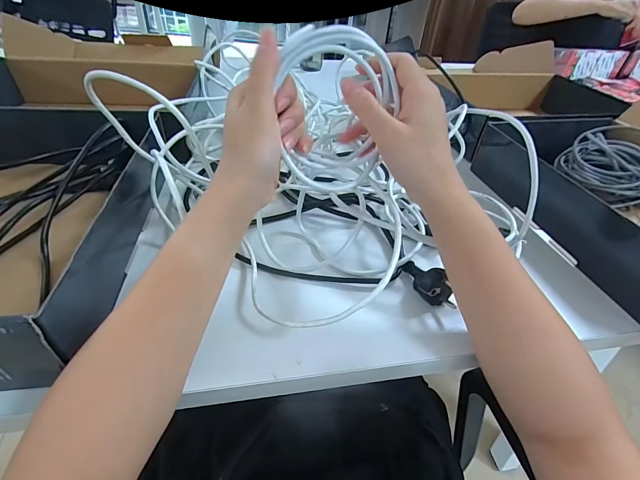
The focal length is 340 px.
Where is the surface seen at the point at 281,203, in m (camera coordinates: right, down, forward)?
(-0.051, -0.048, 0.451)

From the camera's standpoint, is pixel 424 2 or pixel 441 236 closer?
pixel 441 236

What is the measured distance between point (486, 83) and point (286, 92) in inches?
26.89

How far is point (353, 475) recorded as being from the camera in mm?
308

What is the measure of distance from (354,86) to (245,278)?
0.669ft

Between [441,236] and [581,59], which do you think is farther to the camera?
[581,59]

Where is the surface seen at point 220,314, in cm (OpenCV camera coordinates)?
(-8.9, 6.6, 30.3)

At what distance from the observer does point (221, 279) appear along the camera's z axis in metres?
0.253

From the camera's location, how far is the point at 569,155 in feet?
1.730

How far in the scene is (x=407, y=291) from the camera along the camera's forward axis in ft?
1.122

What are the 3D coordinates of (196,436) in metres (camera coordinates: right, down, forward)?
(-0.142, 0.226, 0.392)

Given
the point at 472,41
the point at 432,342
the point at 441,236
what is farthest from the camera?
the point at 472,41

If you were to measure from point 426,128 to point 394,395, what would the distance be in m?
0.316

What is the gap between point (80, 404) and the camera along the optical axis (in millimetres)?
194

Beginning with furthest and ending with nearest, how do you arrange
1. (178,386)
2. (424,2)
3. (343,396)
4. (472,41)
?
(472,41) > (424,2) > (343,396) > (178,386)

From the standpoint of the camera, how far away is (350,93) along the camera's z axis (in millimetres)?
266

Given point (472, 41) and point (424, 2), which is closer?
point (424, 2)

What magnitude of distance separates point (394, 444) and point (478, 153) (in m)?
0.435

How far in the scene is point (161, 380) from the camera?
8.52 inches

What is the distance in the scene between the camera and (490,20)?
162.2cm

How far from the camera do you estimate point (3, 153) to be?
0.466 meters

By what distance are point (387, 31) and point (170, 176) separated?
2.379m

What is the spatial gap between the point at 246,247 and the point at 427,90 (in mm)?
228
